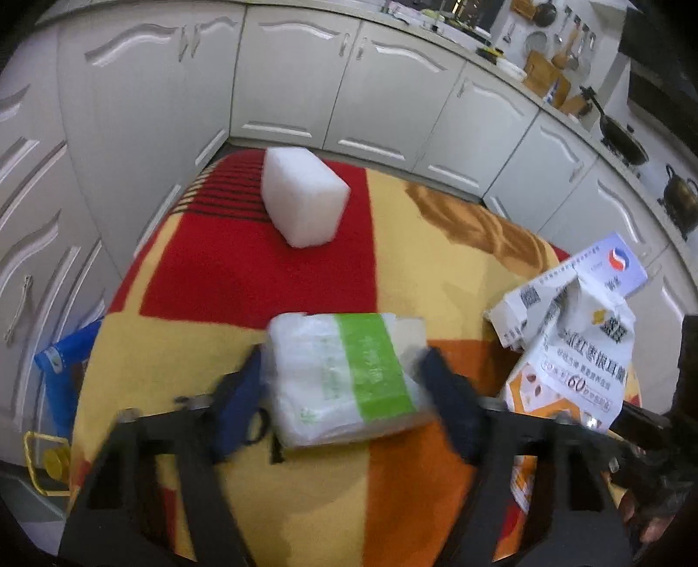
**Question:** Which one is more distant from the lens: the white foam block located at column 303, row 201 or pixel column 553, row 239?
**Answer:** pixel column 553, row 239

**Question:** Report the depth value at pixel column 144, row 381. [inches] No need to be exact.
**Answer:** 4

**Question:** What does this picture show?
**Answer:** A gripper is positioned around a white and green package on a colourful cloth, with a few other items nearby and kitchen cabinets behind.

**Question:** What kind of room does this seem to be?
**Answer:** It looks like a kitchen, with cabinets along the walls and pans near the stove.

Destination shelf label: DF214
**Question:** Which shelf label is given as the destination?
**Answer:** DF214

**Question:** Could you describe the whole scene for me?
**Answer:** A dark two-fingered gripper reaches over a patterned cloth in red, yellow and orange. A white package with a green stripe lies between its fingers, with a plain white block further back and some printed packaging to the right. Pale cabinets and a counter with cookware curve around the background.

